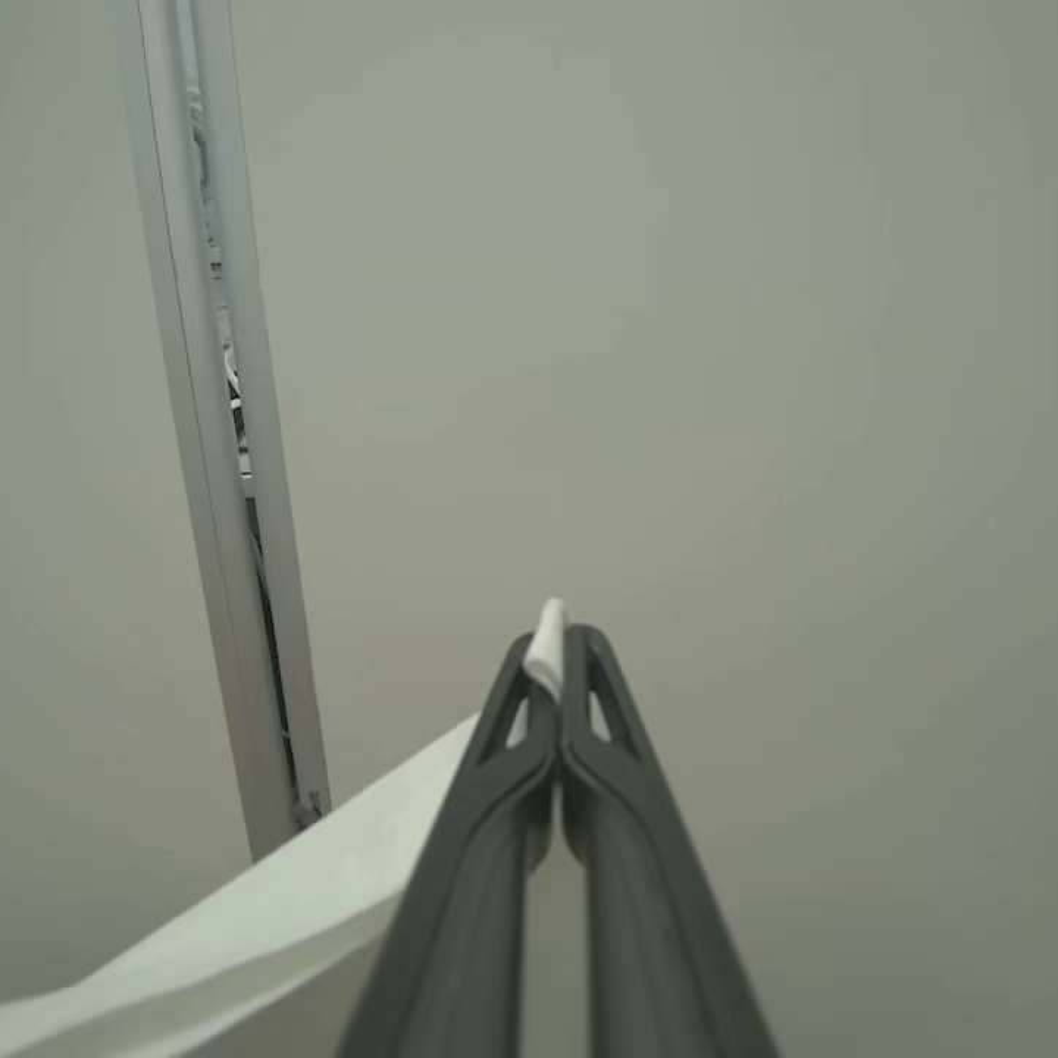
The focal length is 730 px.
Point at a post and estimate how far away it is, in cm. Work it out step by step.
Pixel: (228, 440)
Edges: (178, 432), (279, 419)
Size in the image = sqrt((279 - 178)**2 + (432 - 419)**2) = 102 px
Physical size ~ 7.0 cm
Depth = focal length * physical size / size in the image = 730 * 7.0 / 102 = 50.1 cm
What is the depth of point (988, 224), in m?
0.41
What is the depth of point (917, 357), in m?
0.43
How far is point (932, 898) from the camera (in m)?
0.51
